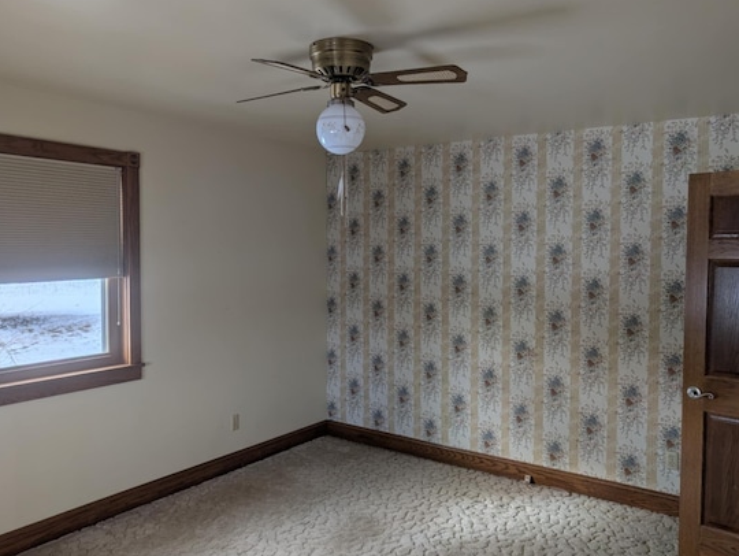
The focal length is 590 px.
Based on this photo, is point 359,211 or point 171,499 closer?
point 171,499

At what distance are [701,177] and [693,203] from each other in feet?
0.44

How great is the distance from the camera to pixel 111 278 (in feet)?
11.4

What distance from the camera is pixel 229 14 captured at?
198 centimetres

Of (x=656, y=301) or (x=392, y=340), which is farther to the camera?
(x=392, y=340)

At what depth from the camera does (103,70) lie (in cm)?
264

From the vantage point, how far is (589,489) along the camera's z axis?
391 centimetres

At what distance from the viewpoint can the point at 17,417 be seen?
2.98 m

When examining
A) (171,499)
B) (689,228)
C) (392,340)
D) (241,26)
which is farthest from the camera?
(392,340)

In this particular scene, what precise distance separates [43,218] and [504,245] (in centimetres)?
293

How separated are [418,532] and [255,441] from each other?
1.56 m

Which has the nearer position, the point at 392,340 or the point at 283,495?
the point at 283,495

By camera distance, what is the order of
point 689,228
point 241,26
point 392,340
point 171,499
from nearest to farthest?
point 241,26 → point 689,228 → point 171,499 → point 392,340

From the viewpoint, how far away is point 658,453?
146 inches

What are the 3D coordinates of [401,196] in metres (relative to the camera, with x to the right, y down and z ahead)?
(0.25, -0.64, 4.65)

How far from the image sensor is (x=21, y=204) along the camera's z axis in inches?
117

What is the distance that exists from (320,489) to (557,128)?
283cm

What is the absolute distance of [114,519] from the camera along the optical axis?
3.37 m

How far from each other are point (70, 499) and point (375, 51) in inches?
113

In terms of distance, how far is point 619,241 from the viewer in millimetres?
3788

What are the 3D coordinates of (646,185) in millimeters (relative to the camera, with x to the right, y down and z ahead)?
(1706, -570, 3693)

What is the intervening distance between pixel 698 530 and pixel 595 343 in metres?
1.21

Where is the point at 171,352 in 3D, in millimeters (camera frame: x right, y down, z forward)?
(-1286, 485, 3771)
